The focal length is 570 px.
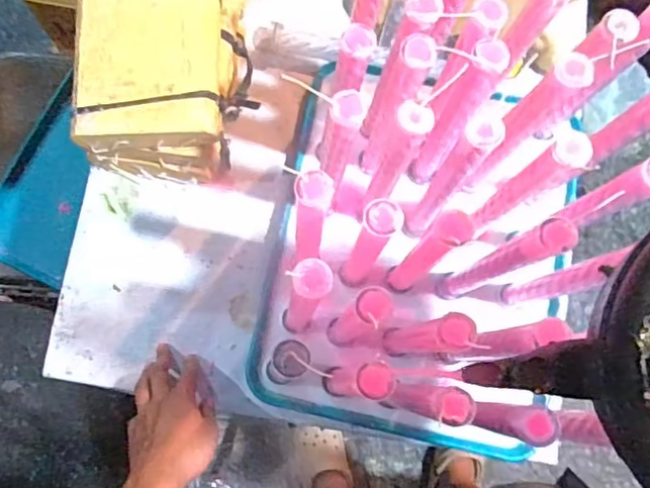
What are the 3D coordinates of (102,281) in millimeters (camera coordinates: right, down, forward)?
(-283, 47, 697)

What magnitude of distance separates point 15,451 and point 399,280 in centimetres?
116.0

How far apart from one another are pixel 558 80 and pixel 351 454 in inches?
42.17

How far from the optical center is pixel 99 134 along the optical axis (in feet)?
1.975

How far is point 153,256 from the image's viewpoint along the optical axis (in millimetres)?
709

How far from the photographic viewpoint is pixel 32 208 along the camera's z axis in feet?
3.312

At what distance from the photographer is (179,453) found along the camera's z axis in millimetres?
526

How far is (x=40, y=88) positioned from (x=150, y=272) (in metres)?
0.554

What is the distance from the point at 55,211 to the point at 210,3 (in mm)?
575

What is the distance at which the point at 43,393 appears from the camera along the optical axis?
1.352 m

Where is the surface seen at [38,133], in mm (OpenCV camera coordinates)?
(-534, -205, 1023)

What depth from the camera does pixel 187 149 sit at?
25.52 inches

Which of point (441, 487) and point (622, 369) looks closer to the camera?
point (622, 369)

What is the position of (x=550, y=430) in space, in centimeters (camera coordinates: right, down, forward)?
(16.0, 13.5, 42.1)

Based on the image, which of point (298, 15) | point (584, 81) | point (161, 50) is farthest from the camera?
point (298, 15)

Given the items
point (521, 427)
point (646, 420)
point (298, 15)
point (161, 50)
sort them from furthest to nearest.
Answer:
1. point (298, 15)
2. point (161, 50)
3. point (521, 427)
4. point (646, 420)

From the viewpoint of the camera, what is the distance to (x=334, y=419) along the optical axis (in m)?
0.665

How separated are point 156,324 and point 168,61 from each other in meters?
0.313

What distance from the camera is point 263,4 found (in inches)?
30.22

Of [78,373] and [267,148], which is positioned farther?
[267,148]

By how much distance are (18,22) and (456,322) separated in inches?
61.81

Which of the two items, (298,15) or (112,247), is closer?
(112,247)

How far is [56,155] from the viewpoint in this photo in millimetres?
1024
